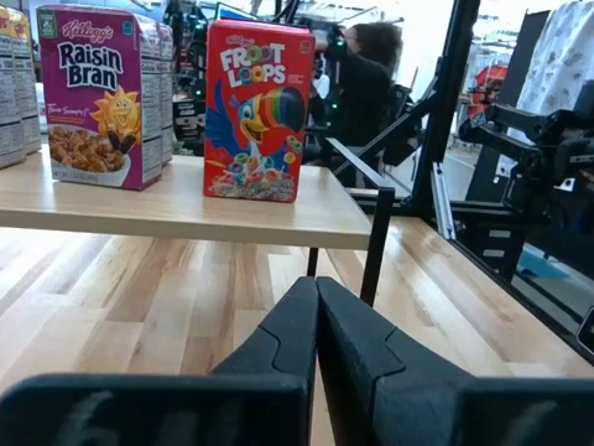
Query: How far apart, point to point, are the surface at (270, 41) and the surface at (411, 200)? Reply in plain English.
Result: The segment joining the surface at (270, 41) and the surface at (411, 200) has a length of 60.1 centimetres.
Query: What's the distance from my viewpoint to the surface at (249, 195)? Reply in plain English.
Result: The z-distance from the camera to the surface at (249, 195) is 31.4 centimetres.
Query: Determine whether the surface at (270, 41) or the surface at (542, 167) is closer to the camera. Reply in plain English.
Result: In the depth comparison of the surface at (270, 41) and the surface at (542, 167), the closer one is the surface at (270, 41).
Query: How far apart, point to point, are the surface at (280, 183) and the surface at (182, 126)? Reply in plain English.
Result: The surface at (280, 183) and the surface at (182, 126) are 31.4 centimetres apart.
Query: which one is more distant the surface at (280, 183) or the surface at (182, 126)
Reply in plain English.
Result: Of the surface at (280, 183) and the surface at (182, 126), the camera is farther from the surface at (182, 126).
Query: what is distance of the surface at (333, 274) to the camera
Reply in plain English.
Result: In this image, the depth of the surface at (333, 274) is roughly 54.1 centimetres.
